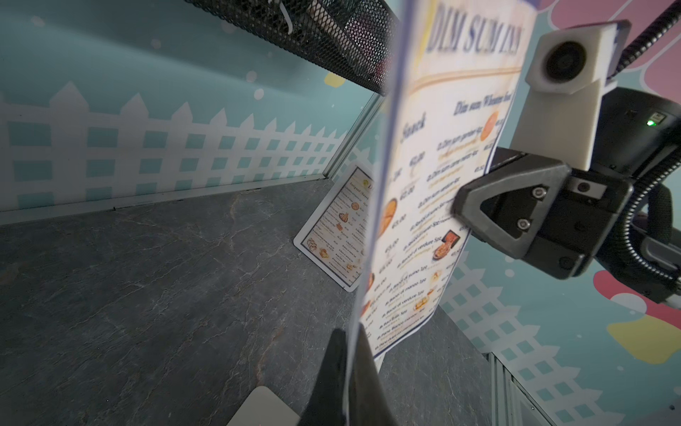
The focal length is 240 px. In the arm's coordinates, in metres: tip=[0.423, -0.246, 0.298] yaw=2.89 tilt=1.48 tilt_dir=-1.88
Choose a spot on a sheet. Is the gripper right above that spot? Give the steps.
Sheet: at (434, 184)
Going straight down, the gripper lands at: (343, 341)
Offset right in the image ≈ 0.007 m
Offset up in the image ≈ 0.038 m
Image right, in the arm's axes = (cos(yaw), sin(yaw)) = (cos(2.89), sin(2.89)) = (-0.969, 0.249)
Image up, in the arm's axes = (-sin(yaw), cos(yaw)) = (-0.249, -0.969)
Move = offset right × image right + offset up × image up = 0.007 × (-0.969, 0.249) + 0.038 × (-0.249, -0.969) = (-0.016, -0.035) m
Target = tip + move = (0.423, -0.246) + (-0.016, -0.035) = (0.407, -0.281) m
Distance to move = √((-0.016)² + (-0.035)²) = 0.038 m
Lined up (within 0.02 m)? 0.038 ≥ 0.02, so no
